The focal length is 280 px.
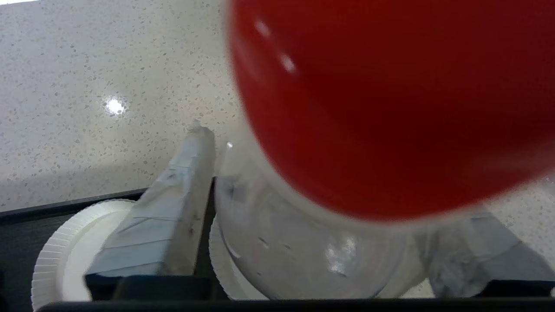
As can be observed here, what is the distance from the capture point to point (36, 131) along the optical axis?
10.37 inches

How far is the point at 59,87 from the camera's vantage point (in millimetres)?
278

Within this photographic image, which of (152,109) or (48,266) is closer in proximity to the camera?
(48,266)

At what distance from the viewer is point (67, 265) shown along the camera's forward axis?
0.195 meters

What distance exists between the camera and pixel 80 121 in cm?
26.6

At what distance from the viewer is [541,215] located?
218mm

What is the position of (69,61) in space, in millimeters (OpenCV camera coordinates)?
(-215, -98, 287)

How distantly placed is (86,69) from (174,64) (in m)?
0.091

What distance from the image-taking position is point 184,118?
264 millimetres

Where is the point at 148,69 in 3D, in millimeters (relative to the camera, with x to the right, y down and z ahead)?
(-131, -88, 282)

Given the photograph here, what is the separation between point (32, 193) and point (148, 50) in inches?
6.72

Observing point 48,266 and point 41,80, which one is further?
point 41,80

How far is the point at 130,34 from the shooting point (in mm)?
294

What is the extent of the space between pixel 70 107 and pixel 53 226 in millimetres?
116

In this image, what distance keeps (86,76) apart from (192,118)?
4.91 inches

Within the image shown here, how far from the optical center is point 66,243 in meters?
0.203
